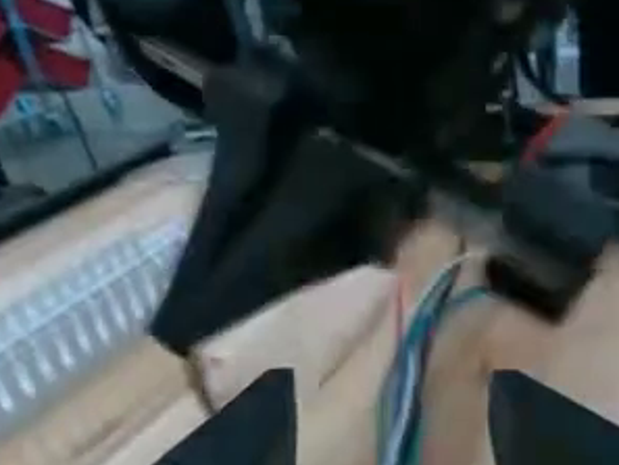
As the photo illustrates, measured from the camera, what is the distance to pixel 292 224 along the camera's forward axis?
0.203 m

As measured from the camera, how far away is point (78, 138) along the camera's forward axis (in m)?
4.126

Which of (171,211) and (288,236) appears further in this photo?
(171,211)

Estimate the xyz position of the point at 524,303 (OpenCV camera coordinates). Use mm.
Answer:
(72, 24, 221)

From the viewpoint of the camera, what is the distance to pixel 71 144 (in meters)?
4.074

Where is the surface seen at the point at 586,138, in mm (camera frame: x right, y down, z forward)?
(212, -71, 511)

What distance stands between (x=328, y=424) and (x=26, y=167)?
3798 mm

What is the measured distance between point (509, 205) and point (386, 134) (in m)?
0.045

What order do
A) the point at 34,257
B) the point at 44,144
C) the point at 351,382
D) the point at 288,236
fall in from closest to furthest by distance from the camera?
the point at 288,236 < the point at 351,382 < the point at 34,257 < the point at 44,144

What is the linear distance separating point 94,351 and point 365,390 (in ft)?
0.590

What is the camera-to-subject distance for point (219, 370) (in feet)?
1.314

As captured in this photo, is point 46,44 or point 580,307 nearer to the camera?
point 580,307

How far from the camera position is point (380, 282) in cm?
45.7

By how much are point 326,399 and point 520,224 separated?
200mm

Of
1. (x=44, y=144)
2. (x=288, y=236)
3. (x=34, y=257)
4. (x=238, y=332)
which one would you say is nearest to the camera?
(x=288, y=236)

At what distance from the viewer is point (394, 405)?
33.9 centimetres

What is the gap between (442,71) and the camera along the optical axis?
0.688ft

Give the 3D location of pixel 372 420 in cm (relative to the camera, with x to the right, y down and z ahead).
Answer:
(3.2, 9.4, 33.3)

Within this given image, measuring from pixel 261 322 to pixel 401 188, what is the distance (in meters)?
0.256

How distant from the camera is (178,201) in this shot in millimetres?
685

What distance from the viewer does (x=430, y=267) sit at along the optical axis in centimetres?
46.2

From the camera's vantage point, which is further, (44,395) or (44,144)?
(44,144)

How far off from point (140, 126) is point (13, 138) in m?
0.940
